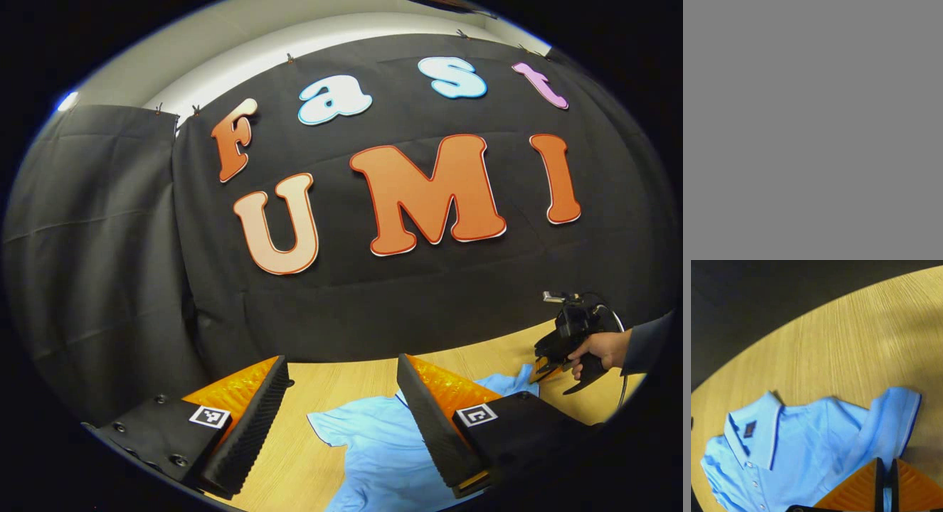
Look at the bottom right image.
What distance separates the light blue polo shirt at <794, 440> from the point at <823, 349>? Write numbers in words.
one hundred forty-six millimetres
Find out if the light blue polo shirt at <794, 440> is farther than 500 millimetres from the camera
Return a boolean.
false
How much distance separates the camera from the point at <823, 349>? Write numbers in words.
two hundred sixty-nine millimetres
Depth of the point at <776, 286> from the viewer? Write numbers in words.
two hundred sixty-four millimetres
